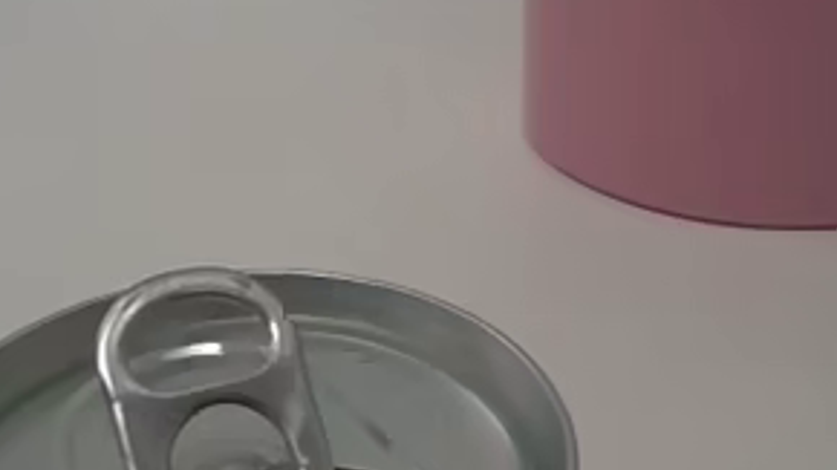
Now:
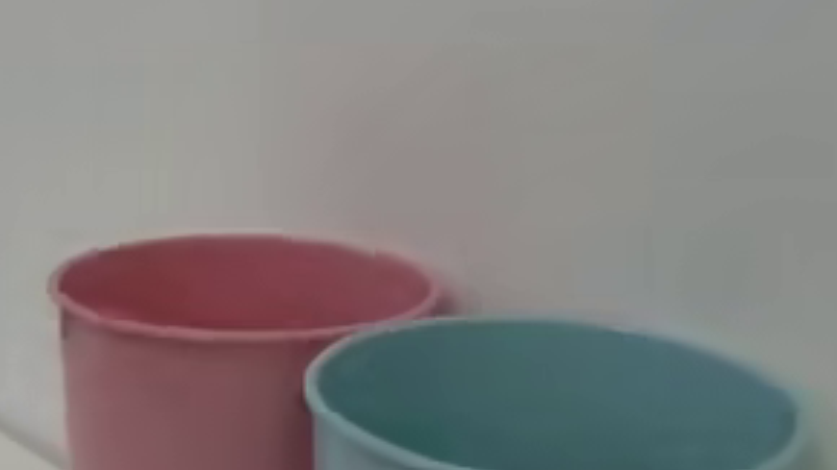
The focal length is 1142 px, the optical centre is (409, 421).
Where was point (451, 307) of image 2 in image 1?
out of view
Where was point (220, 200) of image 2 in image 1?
out of view
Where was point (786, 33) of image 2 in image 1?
out of view
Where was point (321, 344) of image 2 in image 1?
out of view
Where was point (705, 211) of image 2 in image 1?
out of view
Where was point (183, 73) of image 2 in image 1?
out of view
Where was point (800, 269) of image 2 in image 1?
out of view
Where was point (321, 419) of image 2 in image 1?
out of view
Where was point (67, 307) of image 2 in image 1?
out of view
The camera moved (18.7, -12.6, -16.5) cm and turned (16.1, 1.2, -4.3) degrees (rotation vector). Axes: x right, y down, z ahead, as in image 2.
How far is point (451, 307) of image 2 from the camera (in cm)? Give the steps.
Match in image 1: out of view, so can't triangulate
Estimated depth ~ 51.0 cm
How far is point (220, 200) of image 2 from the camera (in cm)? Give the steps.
Match in image 1: out of view, so can't triangulate
Estimated depth ~ 60.7 cm
